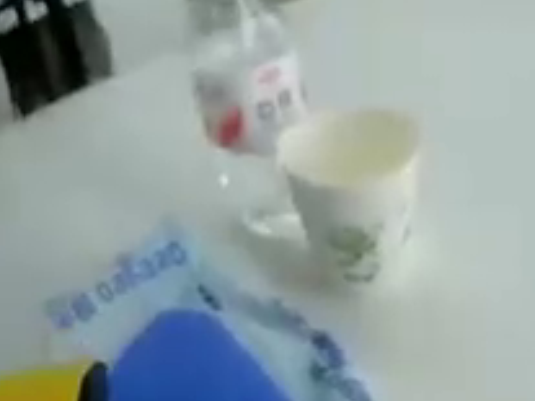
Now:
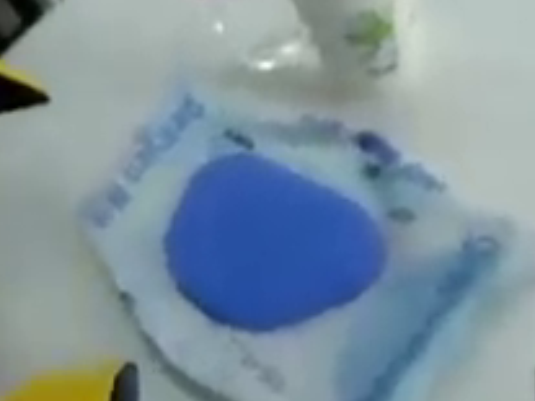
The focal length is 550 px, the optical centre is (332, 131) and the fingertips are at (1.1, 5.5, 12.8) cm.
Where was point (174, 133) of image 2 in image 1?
[154, 268]
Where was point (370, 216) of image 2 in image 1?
out of view
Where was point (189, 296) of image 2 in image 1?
out of view
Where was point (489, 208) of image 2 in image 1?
out of view
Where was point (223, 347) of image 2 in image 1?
out of view
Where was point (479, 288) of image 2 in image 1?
out of view
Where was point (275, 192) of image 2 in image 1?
[222, 361]
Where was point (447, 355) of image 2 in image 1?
out of view
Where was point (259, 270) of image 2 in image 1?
out of view
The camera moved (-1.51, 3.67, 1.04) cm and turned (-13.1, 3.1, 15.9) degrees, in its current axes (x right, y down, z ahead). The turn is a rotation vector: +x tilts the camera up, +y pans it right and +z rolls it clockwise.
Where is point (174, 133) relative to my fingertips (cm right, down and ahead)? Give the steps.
Same point in image 1: (154, 268)
Lens distortion: too large to triangulate
Estimated depth: about 29.4 cm
Right of the camera: about -8.7 cm
Down from the camera: about 0.1 cm
Offset = (right, down, depth) - fingertips = (-8.7, 0.1, 29.4) - (1.1, 5.5, 12.8) = (-9.8, -5.4, 16.6) cm
Would closing now pinch that exact spot? no
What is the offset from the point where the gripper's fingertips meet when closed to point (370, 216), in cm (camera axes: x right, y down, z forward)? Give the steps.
Same point in image 1: out of view, so can't triangulate
Estimated depth: about 22.2 cm
Right of the camera = (x - centre x) * depth / focal length = (370 - 332) * 22.2 / 550 = 1.5 cm
Down from the camera = (y - centre y) * depth / focal length = (216 - 131) * 22.2 / 550 = 3.4 cm
Offset = (right, down, depth) - fingertips = (1.5, 3.4, 22.2) - (1.1, 5.5, 12.8) = (0.4, -2.1, 9.4) cm
Would closing now pinch that exact spot? no
